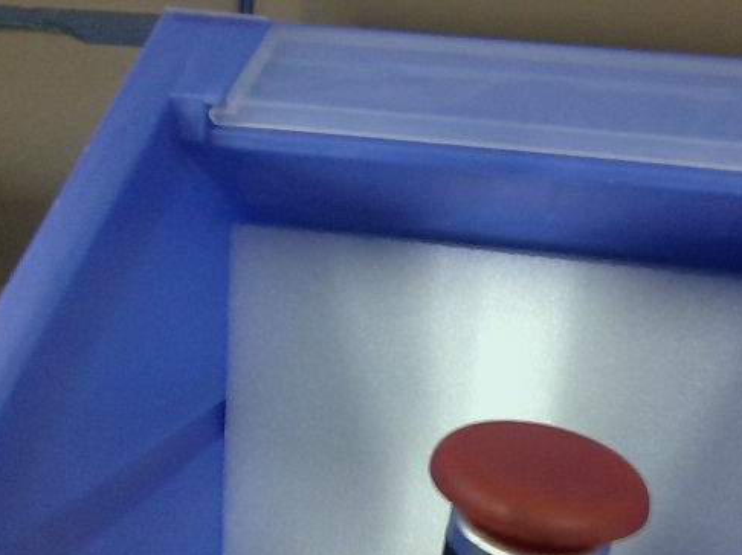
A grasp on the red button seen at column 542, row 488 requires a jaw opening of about forty-one millimetres.
